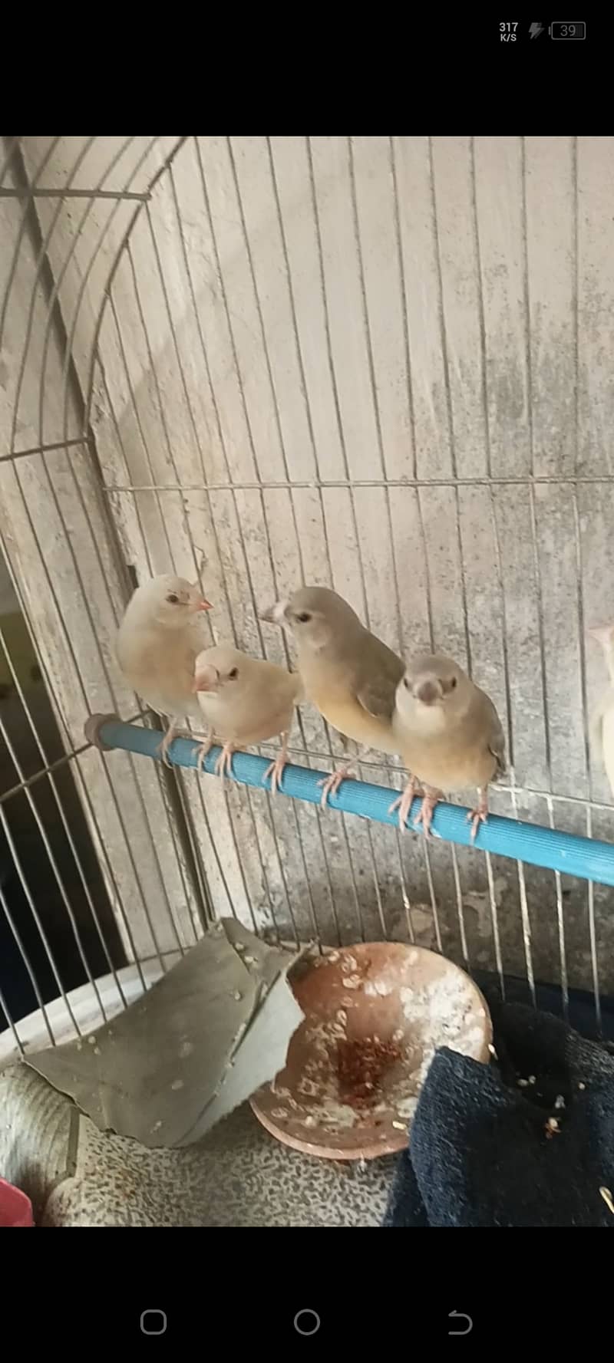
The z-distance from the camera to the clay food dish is 22.1 inches.
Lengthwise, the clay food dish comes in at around 4.7 inches.
